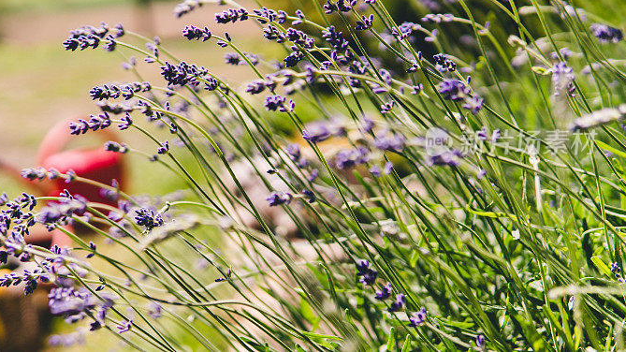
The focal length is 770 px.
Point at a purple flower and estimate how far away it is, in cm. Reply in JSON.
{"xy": [69, 301], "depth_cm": 75.8}
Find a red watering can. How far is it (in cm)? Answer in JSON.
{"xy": [64, 162], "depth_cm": 172.3}
